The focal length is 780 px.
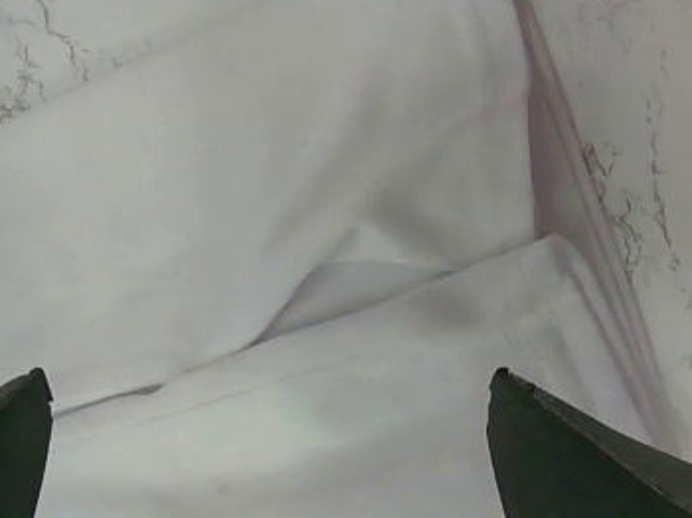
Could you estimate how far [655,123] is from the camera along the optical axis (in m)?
0.24

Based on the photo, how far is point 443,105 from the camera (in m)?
0.26

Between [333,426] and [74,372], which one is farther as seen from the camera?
[74,372]

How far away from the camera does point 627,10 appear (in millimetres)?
242

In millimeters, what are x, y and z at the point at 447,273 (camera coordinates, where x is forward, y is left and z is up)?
(255, -33, -5)

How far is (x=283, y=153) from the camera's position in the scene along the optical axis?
10.88 inches

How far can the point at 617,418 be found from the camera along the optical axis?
0.23m

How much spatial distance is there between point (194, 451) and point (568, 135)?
0.552 feet

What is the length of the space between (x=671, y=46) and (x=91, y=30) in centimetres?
21.2

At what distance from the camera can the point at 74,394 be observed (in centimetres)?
29.9

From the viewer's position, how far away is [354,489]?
25.9 cm

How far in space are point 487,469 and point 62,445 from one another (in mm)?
167

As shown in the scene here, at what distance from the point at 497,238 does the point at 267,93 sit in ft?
0.32

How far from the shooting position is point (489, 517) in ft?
0.80

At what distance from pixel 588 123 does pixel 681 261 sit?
0.05m

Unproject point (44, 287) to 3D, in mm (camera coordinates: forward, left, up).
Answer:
(307, 124, -12)

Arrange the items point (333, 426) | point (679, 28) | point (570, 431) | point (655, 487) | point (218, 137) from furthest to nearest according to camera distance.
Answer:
1. point (218, 137)
2. point (333, 426)
3. point (679, 28)
4. point (570, 431)
5. point (655, 487)

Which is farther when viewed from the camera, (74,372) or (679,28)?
(74,372)

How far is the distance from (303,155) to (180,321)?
77 millimetres

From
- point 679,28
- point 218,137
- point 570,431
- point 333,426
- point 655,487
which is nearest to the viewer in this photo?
point 655,487

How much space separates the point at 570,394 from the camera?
0.785 feet

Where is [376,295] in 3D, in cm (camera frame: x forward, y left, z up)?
(26.2, -1.0, -1.2)

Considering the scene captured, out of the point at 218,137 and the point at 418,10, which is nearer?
the point at 418,10
